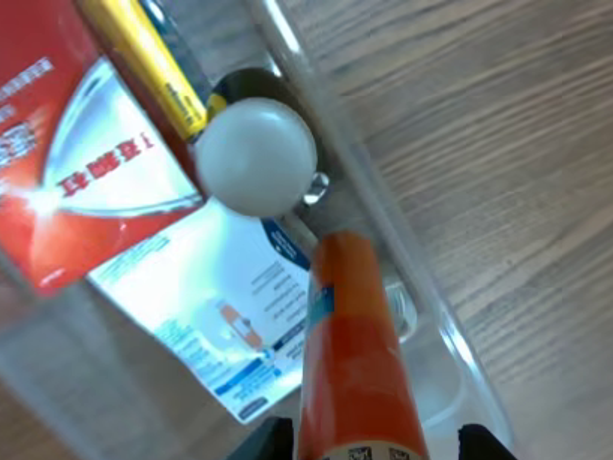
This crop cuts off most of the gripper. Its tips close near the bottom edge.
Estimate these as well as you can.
Q1. Tell me if the white round cap at pixel (255, 149) is further right than the fingers.
A1. No

Q2. What's the distance from my viewpoint to the white round cap at pixel (255, 149)?
A2. 12.0 cm

Q3. wrist cam says up or down from the gripper axis for the white round cap at pixel (255, 149)?
A3. Up

